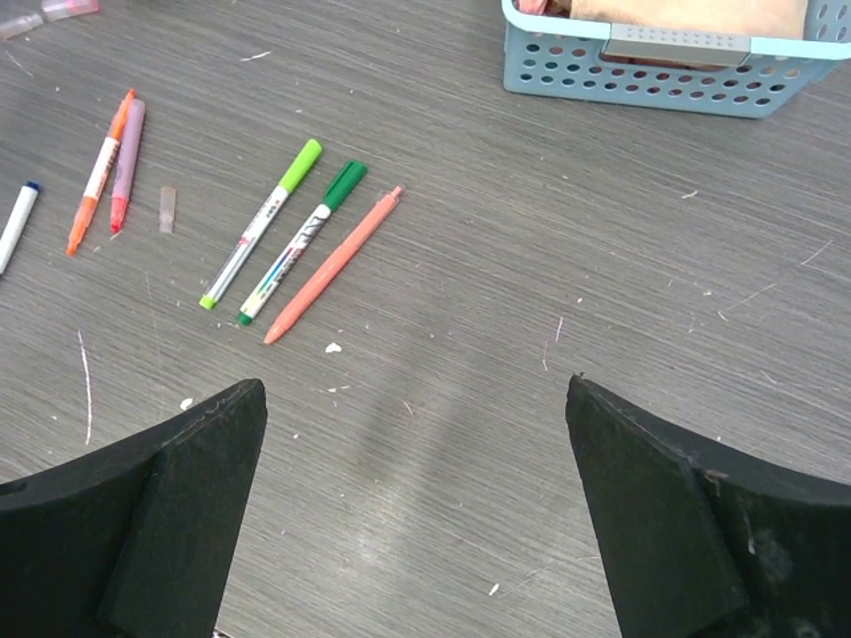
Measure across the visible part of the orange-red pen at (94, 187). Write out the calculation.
Actual size ≈ 13.6 cm
Edge pixels: (69, 254), (132, 89)
Apparent size = √((132 - 69)² + (254 - 89)²) = 177 px
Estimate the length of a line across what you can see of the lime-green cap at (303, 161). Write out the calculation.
Actual size ≈ 4.0 cm
Edge pixels: (284, 188), (317, 143)
Apparent size = √((317 - 284)² + (188 - 143)²) = 56 px
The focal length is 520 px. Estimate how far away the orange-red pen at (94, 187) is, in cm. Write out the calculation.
Distance from the camera = focal length · actual size / apparent size = 520 · 13.6 / 177 = 40.0 cm
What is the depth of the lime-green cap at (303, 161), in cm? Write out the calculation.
Distance from the camera = focal length · actual size / apparent size = 520 · 4.0 / 56 = 37.1 cm
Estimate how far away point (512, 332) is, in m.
0.35
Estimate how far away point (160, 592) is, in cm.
9.1
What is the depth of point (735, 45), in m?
0.30
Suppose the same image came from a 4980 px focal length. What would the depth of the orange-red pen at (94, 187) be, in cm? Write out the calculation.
Distance from the camera = focal length · actual size / apparent size = 4980 · 13.6 / 177 = 382.6 cm
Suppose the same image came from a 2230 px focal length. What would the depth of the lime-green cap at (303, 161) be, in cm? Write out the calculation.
Distance from the camera = focal length · actual size / apparent size = 2230 · 4.0 / 56 = 159.3 cm
